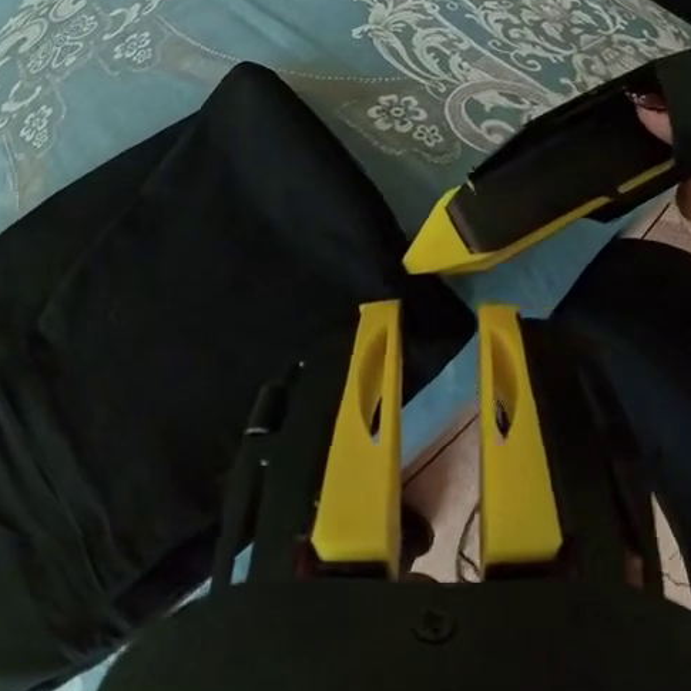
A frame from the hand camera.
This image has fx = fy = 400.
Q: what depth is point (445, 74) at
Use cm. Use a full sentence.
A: Along the camera's viewing axis, point (445, 74) is 30.9 cm out.
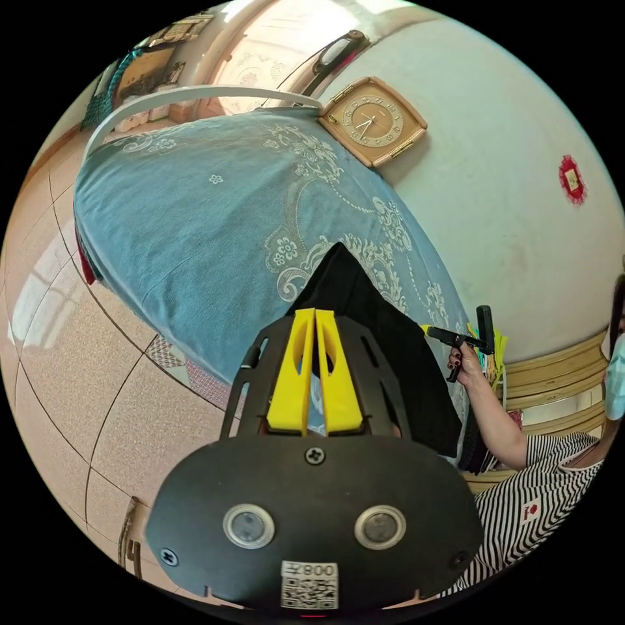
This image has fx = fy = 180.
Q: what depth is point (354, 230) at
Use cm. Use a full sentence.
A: Along the camera's viewing axis, point (354, 230) is 49.8 cm out.
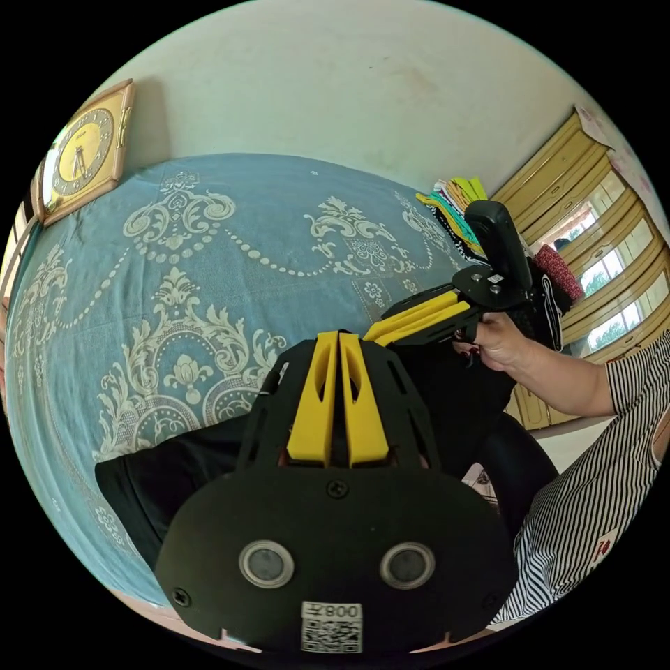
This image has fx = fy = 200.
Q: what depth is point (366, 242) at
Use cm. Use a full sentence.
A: Along the camera's viewing axis, point (366, 242) is 49.4 cm out.
